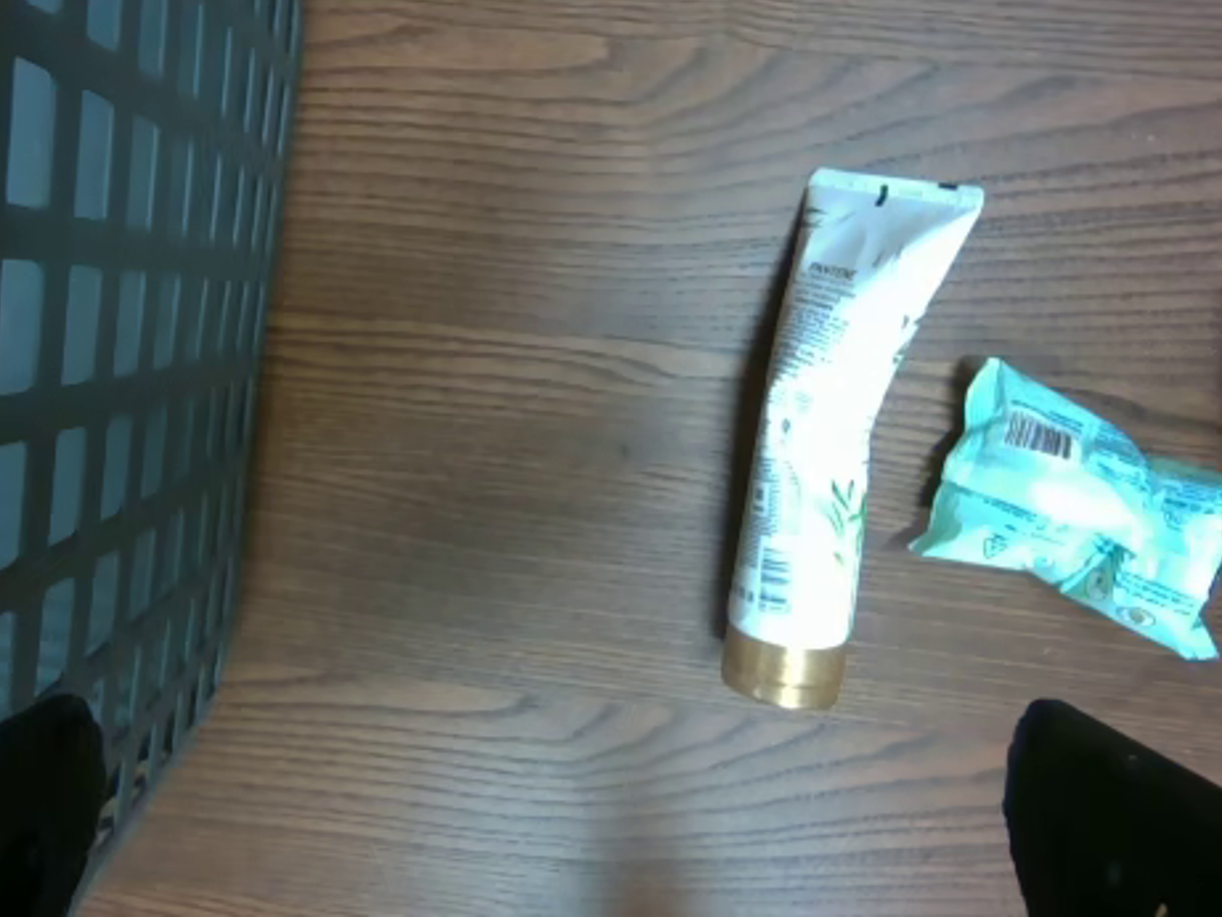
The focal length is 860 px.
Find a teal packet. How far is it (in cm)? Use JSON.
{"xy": [1088, 515], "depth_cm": 32.1}
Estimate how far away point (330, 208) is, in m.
0.365
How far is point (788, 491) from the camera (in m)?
0.324
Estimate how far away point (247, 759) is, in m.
0.404
